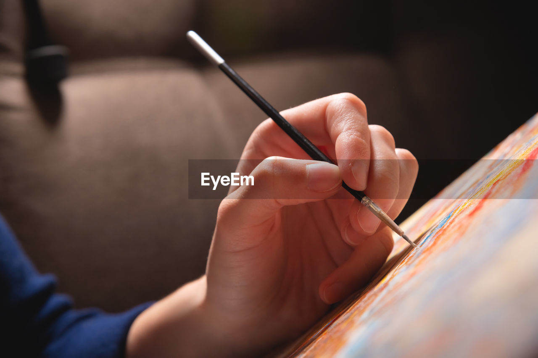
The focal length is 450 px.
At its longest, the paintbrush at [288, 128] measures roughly 160 millimeters.
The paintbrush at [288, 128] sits 226 millimeters from the camera.
